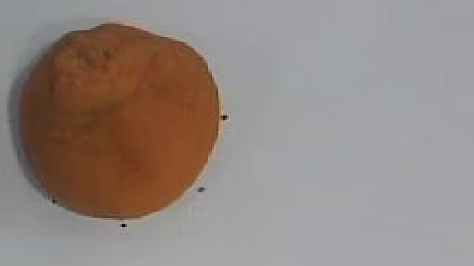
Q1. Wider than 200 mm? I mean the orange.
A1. No.

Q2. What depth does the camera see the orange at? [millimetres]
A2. 379

